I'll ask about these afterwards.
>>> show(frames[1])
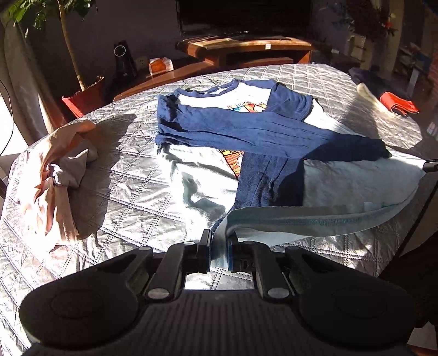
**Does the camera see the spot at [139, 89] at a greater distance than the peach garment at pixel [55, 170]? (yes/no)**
yes

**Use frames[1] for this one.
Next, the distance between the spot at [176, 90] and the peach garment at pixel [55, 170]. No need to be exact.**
Looks like 34 cm.

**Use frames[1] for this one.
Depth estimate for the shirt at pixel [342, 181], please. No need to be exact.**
Its depth is about 28 cm.

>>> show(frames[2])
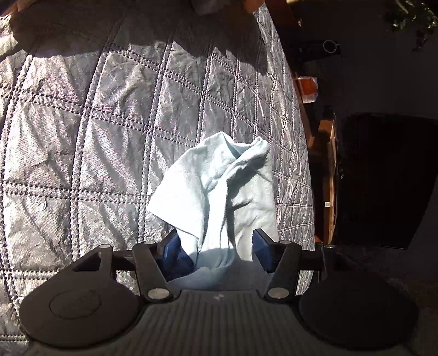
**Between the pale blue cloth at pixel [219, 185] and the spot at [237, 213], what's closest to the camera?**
The pale blue cloth at pixel [219, 185], I think.

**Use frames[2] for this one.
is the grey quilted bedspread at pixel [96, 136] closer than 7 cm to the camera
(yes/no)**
no

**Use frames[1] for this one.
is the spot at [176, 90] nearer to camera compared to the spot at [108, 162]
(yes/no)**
no

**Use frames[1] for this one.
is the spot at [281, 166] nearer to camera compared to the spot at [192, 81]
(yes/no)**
yes

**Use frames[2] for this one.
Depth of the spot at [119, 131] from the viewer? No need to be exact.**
About 12 cm.

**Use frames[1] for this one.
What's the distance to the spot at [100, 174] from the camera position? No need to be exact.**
32 cm from the camera.

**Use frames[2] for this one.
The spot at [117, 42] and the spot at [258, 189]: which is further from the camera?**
The spot at [258, 189], I'd say.

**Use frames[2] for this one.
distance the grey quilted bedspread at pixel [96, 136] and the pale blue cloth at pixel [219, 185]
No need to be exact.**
10 cm

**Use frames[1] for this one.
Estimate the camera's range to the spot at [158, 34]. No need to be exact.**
88 cm, roughly.

